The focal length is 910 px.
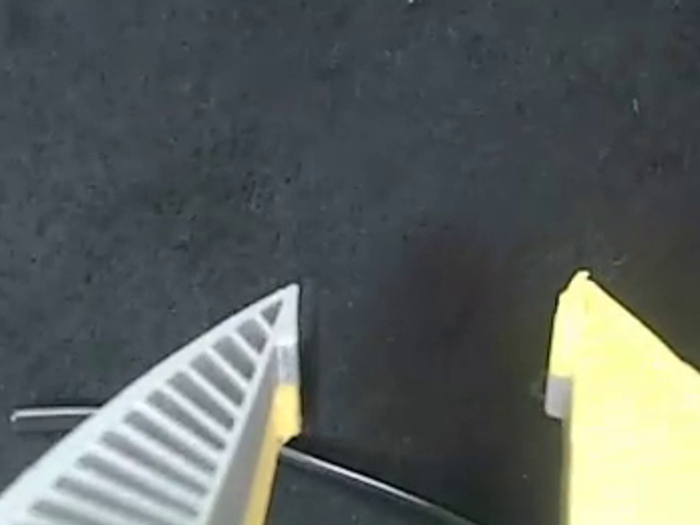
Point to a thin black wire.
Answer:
(399,489)

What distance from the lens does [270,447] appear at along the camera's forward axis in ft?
0.37

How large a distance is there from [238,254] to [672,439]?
0.285 feet

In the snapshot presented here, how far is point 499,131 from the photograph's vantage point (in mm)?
165

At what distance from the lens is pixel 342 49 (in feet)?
0.53

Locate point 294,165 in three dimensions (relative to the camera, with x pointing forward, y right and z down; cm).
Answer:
(16.3, -1.0, -1.7)

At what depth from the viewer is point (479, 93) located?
6.43 inches

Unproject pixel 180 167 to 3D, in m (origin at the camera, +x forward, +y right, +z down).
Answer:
(0.161, -0.030, -0.017)

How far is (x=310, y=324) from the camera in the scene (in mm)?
167

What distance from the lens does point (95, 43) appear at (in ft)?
0.52

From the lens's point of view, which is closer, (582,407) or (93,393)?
(582,407)

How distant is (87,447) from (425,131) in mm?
89

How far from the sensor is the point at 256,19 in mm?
159

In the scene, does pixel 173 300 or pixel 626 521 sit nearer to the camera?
pixel 626 521

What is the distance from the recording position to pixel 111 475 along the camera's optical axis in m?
0.09

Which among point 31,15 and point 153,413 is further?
point 31,15

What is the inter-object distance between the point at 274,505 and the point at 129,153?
69 mm

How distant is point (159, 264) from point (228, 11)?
0.152 ft
